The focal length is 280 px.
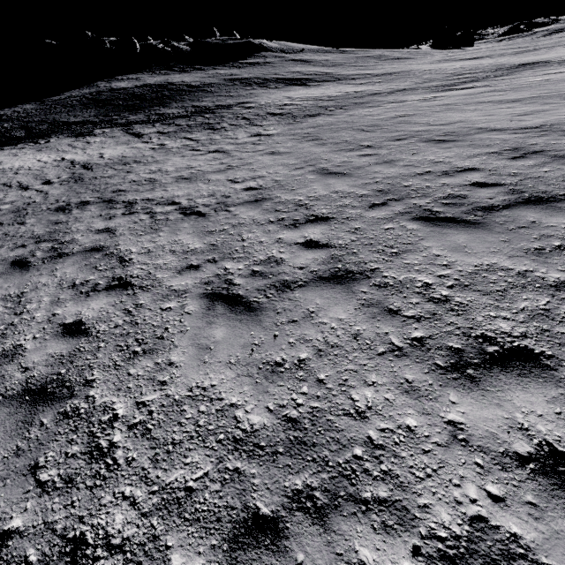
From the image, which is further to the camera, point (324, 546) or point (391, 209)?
point (391, 209)

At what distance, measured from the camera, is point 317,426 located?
8.50 ft

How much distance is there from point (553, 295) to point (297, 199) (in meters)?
5.20

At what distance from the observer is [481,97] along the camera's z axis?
1468 cm

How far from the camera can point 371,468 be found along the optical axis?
7.43 feet

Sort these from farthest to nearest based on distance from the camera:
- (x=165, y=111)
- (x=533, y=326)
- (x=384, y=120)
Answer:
(x=165, y=111), (x=384, y=120), (x=533, y=326)

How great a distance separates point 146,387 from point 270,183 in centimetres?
689

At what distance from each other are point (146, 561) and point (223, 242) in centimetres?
479

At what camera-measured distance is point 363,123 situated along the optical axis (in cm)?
1388

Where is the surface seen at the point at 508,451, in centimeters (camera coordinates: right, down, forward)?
(177, 132, 221)

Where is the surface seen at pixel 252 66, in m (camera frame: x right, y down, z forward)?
(-4.99, -36.41, 47.66)

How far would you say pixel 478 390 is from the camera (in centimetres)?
262

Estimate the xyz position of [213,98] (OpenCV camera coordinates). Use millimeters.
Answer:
(-7359, -19547, 30000)

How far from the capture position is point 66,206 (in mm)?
10133

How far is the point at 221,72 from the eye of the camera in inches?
1698

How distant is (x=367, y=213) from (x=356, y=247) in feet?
4.56

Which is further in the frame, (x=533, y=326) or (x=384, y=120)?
(x=384, y=120)

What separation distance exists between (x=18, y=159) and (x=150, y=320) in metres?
22.6

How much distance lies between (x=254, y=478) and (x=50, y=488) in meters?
1.87

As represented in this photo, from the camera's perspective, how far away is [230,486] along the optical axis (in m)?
2.32

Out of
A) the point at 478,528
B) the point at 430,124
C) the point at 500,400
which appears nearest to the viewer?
the point at 478,528

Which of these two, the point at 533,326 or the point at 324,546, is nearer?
the point at 324,546

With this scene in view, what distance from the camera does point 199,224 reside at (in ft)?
22.5
